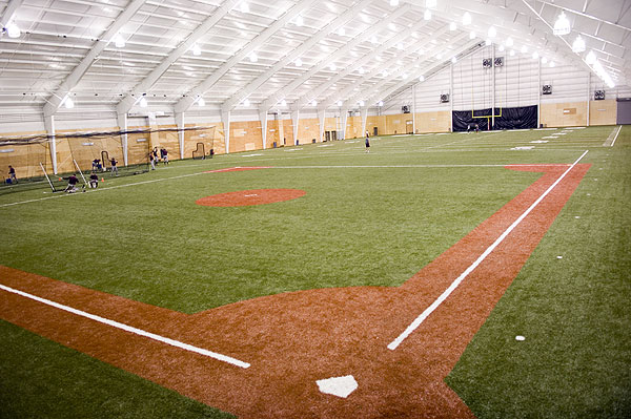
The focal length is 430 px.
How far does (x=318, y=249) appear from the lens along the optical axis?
8500 millimetres

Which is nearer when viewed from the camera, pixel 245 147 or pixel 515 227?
pixel 515 227

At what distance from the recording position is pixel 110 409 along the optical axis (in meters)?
3.98

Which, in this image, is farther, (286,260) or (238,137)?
(238,137)

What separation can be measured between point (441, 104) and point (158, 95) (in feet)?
139

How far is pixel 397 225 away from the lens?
395 inches

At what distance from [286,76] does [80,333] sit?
41325mm

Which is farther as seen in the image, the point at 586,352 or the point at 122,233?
the point at 122,233

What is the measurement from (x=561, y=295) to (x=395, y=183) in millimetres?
10981

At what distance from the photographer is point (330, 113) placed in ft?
203

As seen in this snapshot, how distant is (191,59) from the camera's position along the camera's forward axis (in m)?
33.3

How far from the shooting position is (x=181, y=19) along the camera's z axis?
27.5 m

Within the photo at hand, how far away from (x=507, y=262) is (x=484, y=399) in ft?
13.0

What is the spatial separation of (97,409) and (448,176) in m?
15.5

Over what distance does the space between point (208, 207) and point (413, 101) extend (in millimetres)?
59023

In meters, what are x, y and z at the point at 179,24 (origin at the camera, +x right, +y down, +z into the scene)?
(-8.98, -12.20, 28.14)

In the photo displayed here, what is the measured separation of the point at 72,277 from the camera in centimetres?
785

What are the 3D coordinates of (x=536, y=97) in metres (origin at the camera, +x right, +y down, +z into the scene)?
(29.47, -14.98, 56.81)

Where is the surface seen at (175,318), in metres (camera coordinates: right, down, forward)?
(-1.91, 1.49, 5.82)

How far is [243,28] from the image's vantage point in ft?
102

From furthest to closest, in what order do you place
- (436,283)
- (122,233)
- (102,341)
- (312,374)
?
(122,233)
(436,283)
(102,341)
(312,374)

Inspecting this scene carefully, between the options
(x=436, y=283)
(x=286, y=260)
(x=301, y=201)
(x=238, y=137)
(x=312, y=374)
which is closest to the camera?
(x=312, y=374)

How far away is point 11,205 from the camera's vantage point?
57.5ft
